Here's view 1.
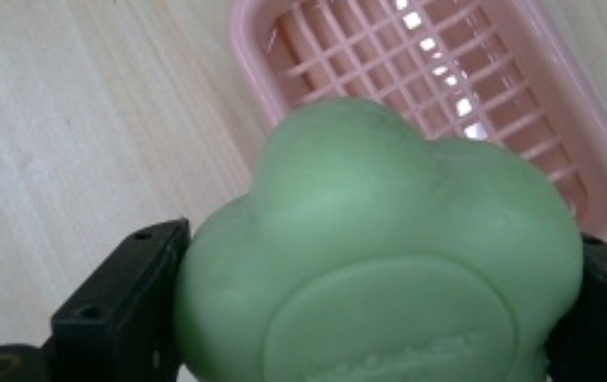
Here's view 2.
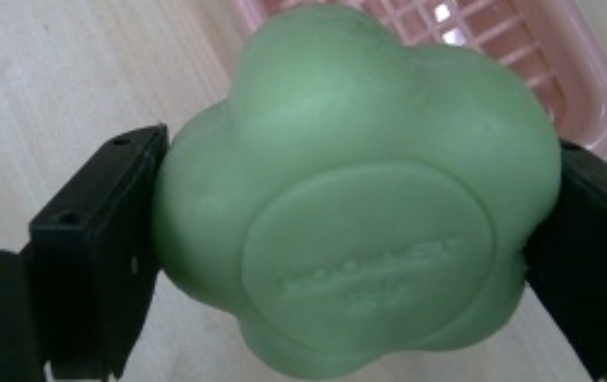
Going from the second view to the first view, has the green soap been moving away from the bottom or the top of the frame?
the top
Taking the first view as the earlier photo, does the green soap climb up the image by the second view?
yes
